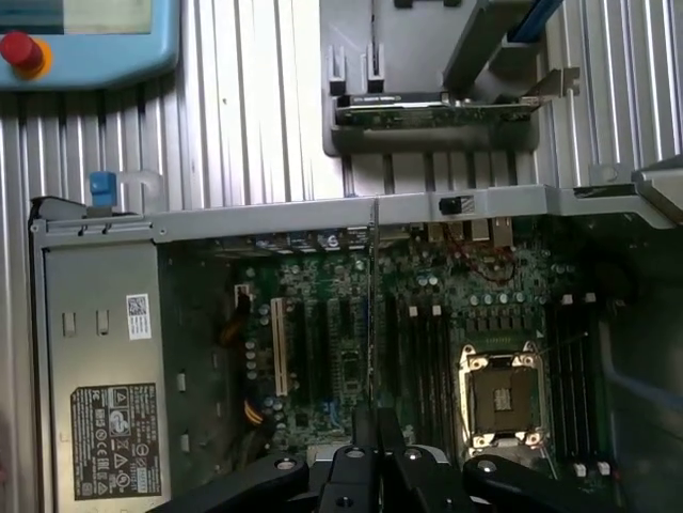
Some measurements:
Q1. how far away is the spot at pixel 99,244 from the camera in this shot
Reply in plain English.
A1. 24.1 centimetres or so.

Q2. how far away is the spot at pixel 249,337 from the camera in this shot
Reply in plain English.
A2. 38.6 centimetres or so.

Q3. how far away is the spot at pixel 536,25 from the camera in this shot
Reply in plain English.
A3. 34.5 centimetres or so.

